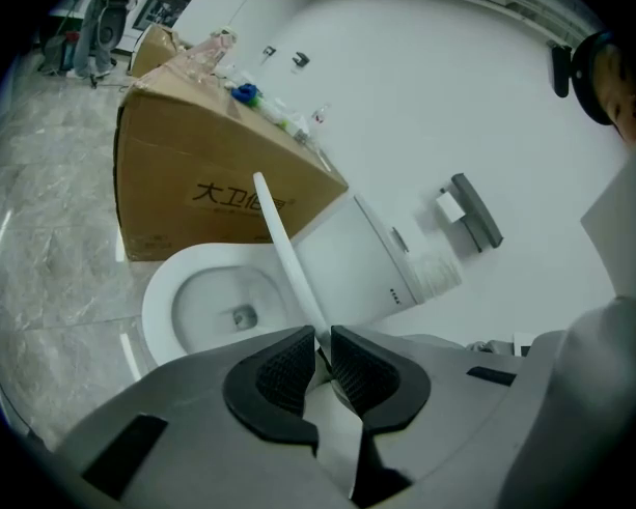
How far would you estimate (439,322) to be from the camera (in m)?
0.52

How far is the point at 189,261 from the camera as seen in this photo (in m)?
0.29

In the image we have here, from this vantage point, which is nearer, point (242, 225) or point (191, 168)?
point (191, 168)

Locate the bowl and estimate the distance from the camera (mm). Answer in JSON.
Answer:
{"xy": [187, 298], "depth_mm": 303}

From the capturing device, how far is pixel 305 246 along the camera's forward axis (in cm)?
54.4

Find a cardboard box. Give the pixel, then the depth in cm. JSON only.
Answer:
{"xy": [206, 198], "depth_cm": 40.6}

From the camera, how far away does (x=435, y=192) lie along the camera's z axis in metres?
0.51

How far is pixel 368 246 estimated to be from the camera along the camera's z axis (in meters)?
0.41

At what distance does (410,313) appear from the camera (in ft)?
1.94

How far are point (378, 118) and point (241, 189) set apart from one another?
73.1cm

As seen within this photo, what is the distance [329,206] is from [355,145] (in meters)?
0.35

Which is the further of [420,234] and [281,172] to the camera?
[420,234]

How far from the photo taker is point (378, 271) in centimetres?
39.8

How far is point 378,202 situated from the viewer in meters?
0.65

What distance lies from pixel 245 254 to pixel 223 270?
0.237 feet

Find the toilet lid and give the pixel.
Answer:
(286,257)

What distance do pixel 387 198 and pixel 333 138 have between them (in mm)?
478

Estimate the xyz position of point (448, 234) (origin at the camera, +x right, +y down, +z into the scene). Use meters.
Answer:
(0.501, -0.073, 0.493)

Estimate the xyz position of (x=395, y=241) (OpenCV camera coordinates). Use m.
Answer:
(0.209, -0.036, 0.393)
